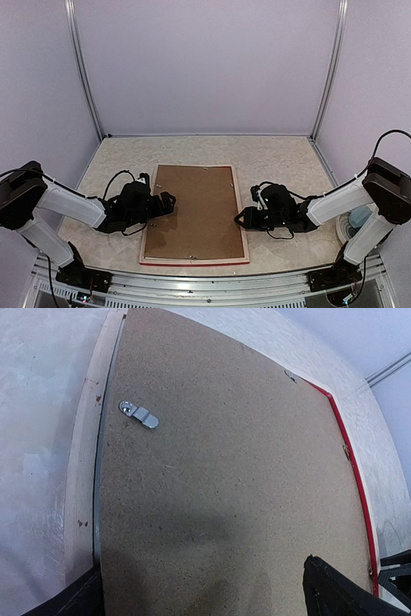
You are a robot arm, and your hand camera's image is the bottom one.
<question>Before grasping the board at <225, 468>, should you move the gripper right? (Y/N)</question>
<answer>Y</answer>
<question>Specify the displacement of the fingertips to the wood rail at <83, 468>, resolved along the gripper's left-right, up-down and forward-back axes. I need it in cm. A rough figure will do. Answer in a sentence.</question>
<answer>8 cm to the left, 3 cm up and 5 cm forward to get there.</answer>
<question>In the camera on the hand, the board at <225, 468> is how much up or down from the gripper center line, in cm? A rough figure will do. Tell me briefly.</question>
<answer>Roughly 2 cm up.</answer>
<question>In the approach direction, what's the distance between the fingertips and the board at <225, 468>, in cm? A rough figure will do. Answer in a sentence.</question>
<answer>That'd be 7 cm.</answer>
